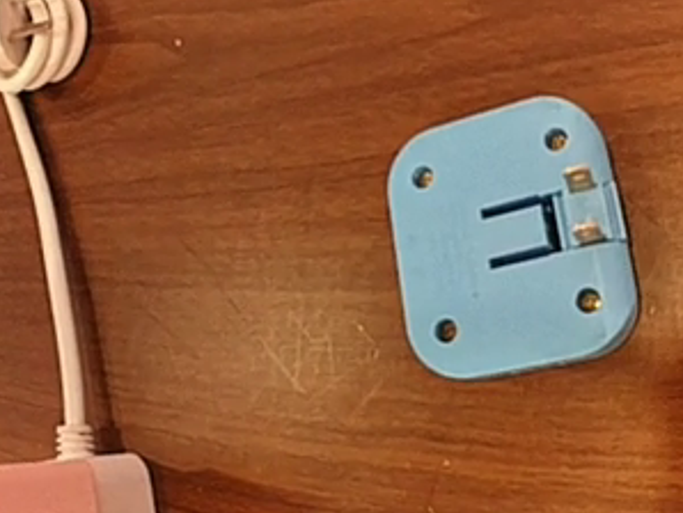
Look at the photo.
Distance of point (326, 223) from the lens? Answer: The depth is 22.9 cm.
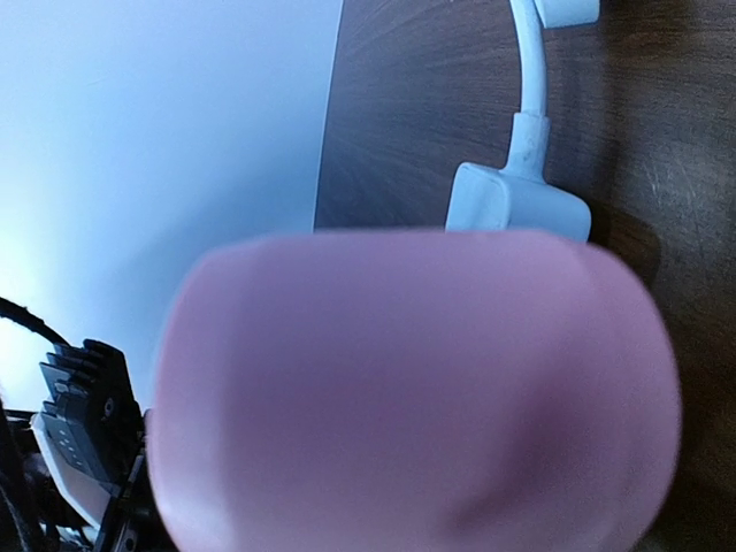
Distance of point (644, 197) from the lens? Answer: The depth is 8.3 cm.
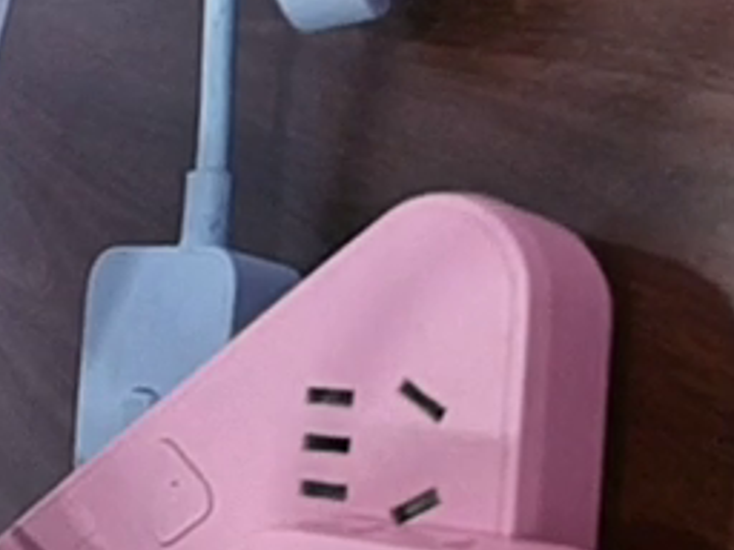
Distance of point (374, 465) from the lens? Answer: The depth is 12.4 cm.
